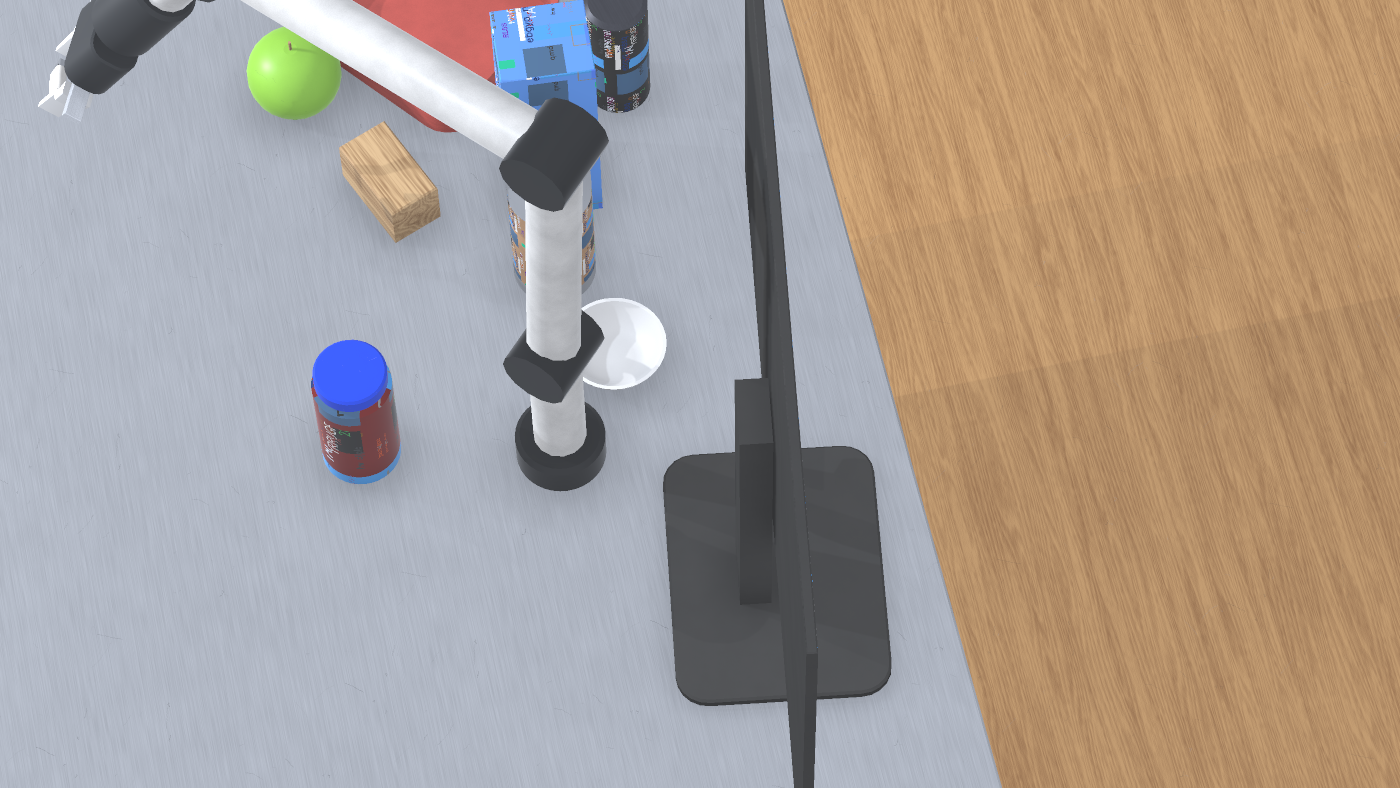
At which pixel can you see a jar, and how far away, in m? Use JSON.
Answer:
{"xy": [356, 412], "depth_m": 3.617}

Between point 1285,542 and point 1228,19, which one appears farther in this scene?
point 1228,19

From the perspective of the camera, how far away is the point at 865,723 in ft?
11.868

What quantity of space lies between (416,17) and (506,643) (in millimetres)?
594

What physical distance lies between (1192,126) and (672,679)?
1.403 metres

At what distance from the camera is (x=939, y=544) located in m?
4.601

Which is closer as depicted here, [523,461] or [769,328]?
[769,328]

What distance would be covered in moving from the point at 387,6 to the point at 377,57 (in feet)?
1.857

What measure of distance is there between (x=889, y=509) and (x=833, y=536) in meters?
0.055

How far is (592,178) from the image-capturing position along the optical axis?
3799mm

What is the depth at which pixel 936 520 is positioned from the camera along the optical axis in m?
4.614

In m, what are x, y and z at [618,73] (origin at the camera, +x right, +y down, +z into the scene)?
(-0.067, -0.265, 3.829)

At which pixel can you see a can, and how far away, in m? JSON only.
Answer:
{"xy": [620, 52], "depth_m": 3.802}

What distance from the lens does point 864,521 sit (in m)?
3.691

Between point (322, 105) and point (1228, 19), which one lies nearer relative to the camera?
point (322, 105)

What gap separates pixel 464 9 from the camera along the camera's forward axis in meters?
3.935

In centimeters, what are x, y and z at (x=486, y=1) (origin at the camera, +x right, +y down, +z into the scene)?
(-18.2, -33.4, 393.9)

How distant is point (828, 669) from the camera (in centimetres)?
362.9

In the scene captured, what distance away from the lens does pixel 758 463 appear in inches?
135.72
